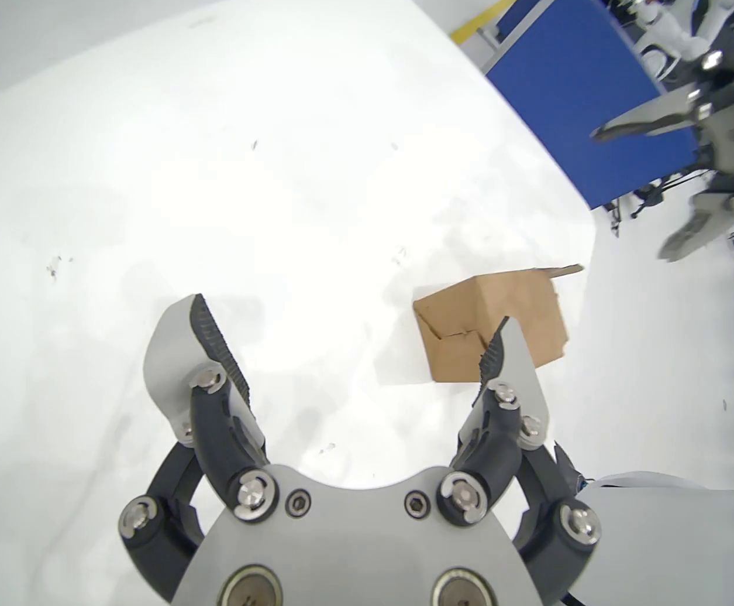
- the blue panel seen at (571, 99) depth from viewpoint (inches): 32
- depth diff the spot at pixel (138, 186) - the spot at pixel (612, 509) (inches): -5
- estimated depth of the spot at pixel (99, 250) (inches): 7
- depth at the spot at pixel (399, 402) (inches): 10
